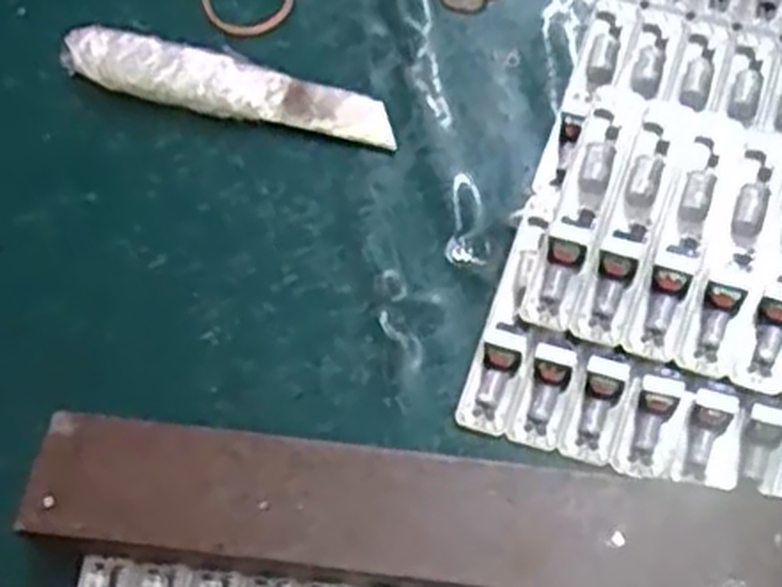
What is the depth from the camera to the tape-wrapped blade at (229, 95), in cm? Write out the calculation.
Opposite edges: (61, 45), (392, 129)
Real size across the view ≈ 10.6 cm
Apparent size = √((392 − 61)² + (129 − 45)²) = 341 px
Focal length ≈ 1010 px
Depth = focal length × real size / apparent size = 1010 × 10.6 / 341 = 31.4 cm
